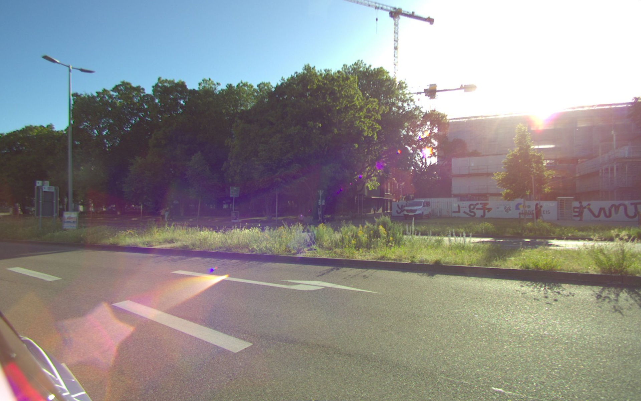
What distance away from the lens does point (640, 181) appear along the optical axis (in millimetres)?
35835

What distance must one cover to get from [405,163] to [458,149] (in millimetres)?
17830

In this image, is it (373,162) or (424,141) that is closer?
(373,162)

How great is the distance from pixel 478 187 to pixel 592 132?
36.1m

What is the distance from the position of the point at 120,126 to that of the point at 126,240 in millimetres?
46526

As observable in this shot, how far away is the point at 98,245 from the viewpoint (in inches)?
494

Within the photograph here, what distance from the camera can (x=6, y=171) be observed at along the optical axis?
52.9 meters

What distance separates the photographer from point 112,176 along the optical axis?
151ft

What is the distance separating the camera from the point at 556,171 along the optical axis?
20395 millimetres

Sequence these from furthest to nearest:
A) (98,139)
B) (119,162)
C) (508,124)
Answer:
1. (508,124)
2. (119,162)
3. (98,139)

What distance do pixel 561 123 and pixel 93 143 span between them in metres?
82.6

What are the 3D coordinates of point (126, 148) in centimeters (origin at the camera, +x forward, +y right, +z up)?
(5047, -2866, 746)

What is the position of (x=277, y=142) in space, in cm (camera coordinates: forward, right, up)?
(2960, -335, 489)

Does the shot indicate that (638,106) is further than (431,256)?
Yes

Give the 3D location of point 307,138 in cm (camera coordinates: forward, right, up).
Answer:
(3350, -81, 592)

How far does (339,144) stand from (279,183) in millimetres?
8560

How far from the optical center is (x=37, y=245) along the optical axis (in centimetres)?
1433

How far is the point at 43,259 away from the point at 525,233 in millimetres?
20229

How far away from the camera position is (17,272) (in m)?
8.10

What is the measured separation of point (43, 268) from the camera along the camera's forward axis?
28.2 feet

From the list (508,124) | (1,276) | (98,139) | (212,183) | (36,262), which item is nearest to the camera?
(1,276)

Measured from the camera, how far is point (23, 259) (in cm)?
1035

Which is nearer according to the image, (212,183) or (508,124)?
(212,183)
